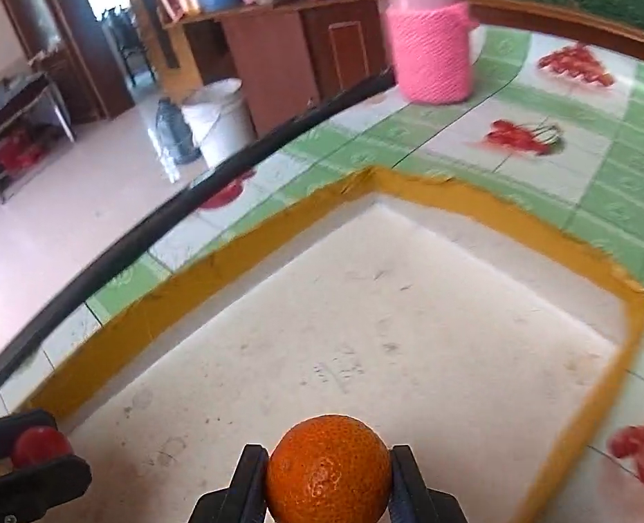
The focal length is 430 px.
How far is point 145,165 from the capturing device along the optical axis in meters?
2.282

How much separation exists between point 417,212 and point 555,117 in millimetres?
226

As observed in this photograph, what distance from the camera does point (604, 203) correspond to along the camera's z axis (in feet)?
0.833

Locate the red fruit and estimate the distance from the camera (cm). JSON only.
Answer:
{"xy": [38, 445], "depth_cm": 13.2}

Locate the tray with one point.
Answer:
[629, 328]

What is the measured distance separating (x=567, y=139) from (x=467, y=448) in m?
0.295

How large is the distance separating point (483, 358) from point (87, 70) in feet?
12.501

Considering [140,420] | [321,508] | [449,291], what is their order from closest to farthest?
[321,508] → [140,420] → [449,291]

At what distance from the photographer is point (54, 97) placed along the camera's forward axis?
2.920m

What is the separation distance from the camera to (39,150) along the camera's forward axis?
125.50 inches

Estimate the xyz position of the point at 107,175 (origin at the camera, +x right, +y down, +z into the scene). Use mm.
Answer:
(-1286, -579, 2336)

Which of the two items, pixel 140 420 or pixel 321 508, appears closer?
pixel 321 508

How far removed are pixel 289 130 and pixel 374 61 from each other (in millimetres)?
1139

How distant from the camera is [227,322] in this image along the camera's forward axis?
9.06 inches

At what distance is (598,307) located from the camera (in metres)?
0.172

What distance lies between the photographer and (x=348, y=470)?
0.093 metres

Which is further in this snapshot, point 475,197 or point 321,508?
point 475,197

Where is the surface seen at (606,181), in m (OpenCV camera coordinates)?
(0.216, -0.073, 0.273)

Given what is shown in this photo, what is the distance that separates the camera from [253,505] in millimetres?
86
